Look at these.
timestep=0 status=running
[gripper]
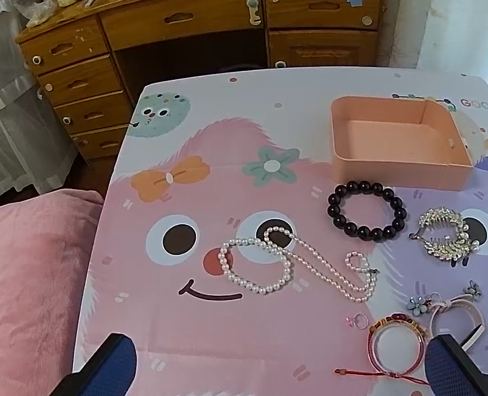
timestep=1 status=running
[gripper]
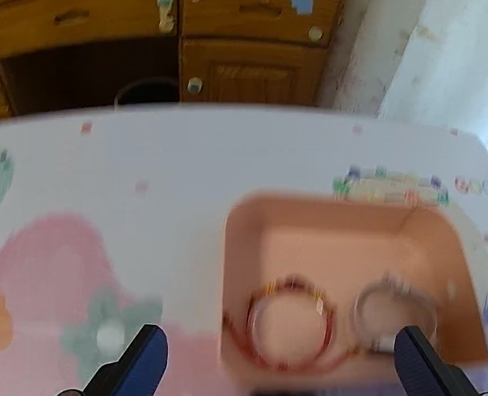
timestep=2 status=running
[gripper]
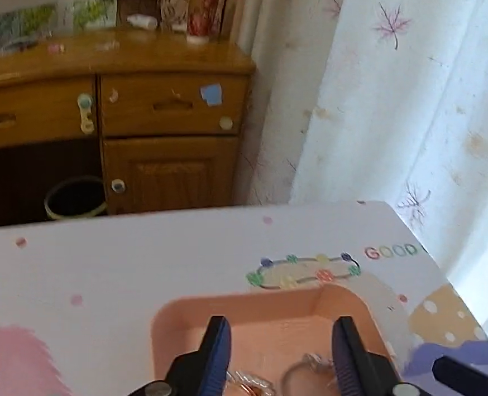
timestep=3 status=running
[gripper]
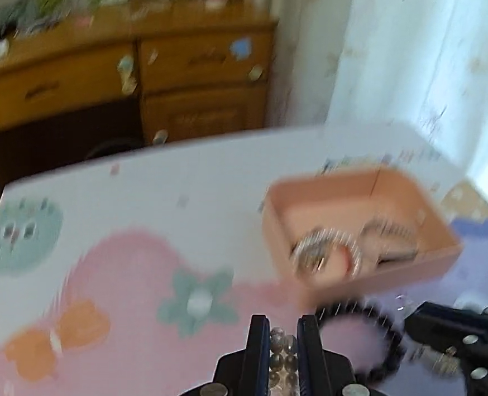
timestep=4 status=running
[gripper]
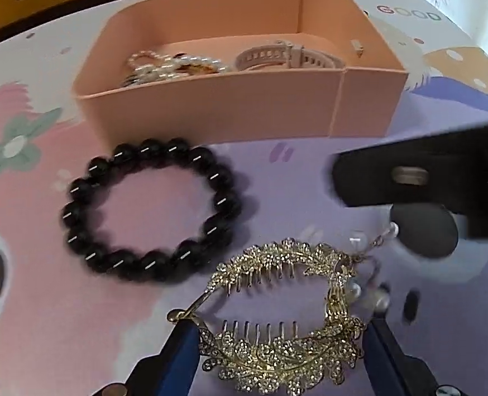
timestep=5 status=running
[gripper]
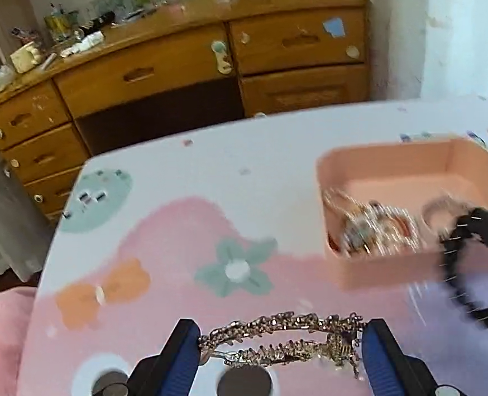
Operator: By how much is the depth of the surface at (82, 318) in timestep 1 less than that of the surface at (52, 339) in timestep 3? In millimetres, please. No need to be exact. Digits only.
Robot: 39
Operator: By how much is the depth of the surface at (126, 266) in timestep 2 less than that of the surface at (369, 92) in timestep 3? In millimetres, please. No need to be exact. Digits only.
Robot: 253
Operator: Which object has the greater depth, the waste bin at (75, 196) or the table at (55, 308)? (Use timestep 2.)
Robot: waste bin
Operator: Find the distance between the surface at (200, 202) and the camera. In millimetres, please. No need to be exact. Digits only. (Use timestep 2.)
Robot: 931
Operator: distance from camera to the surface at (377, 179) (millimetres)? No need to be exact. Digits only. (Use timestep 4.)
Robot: 98
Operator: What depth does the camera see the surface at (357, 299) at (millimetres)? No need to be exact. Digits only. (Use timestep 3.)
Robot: 291
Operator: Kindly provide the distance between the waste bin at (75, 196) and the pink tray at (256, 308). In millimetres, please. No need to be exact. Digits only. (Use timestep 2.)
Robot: 1009
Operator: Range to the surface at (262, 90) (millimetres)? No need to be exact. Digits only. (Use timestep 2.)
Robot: 753
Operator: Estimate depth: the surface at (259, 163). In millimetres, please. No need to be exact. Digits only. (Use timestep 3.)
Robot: 444
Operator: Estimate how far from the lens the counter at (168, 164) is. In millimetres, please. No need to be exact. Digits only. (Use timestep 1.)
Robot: 312
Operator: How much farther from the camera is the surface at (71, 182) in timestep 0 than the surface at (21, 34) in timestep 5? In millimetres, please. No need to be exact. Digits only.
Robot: 416
